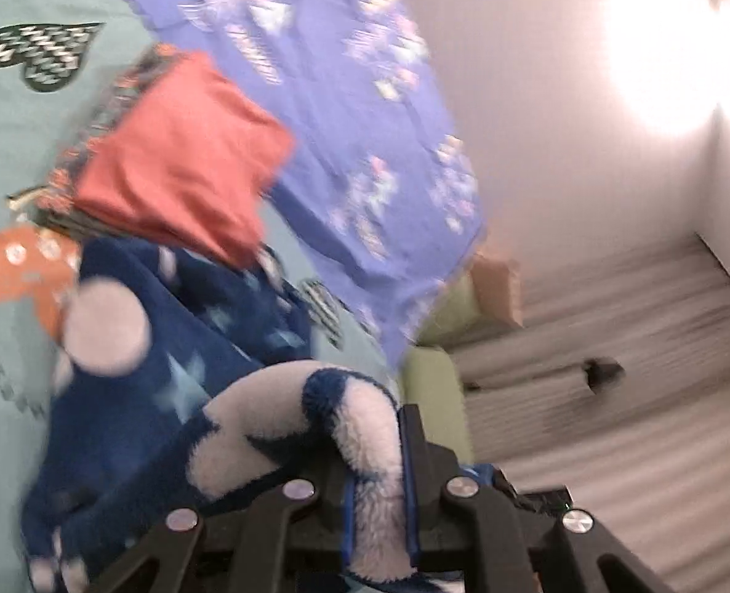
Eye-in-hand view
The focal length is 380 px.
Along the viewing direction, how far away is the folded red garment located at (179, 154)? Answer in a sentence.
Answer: From where the picture was taken, the folded red garment located at (179, 154) is about 12.0 inches away.
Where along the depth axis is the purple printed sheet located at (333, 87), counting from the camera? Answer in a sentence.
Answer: The purple printed sheet located at (333, 87) has a depth from the camera of 33.3 inches.
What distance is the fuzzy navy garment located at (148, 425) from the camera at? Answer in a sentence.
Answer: From the viewpoint of this photo, the fuzzy navy garment located at (148, 425) is 8.3 inches away.
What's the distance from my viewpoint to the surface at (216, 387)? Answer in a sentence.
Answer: In this image, the depth of the surface at (216, 387) is roughly 10.9 inches.
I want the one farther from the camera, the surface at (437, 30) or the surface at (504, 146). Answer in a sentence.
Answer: From the camera's viewpoint, the farther of the surface at (437, 30) and the surface at (504, 146) is the surface at (504, 146).
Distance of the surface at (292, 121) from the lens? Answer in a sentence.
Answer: The camera sees the surface at (292, 121) at a depth of 29.1 inches.
